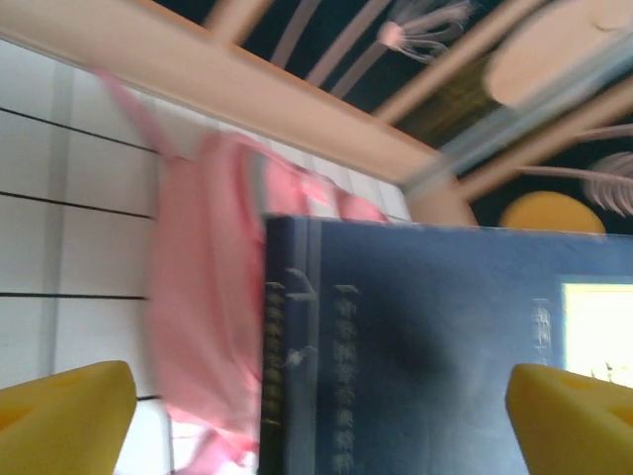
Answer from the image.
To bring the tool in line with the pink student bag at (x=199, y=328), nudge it left.
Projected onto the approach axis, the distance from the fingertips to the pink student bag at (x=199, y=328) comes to 20.0 cm.
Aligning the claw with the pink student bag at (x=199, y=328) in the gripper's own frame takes 10.3 cm left and 14.7 cm down.
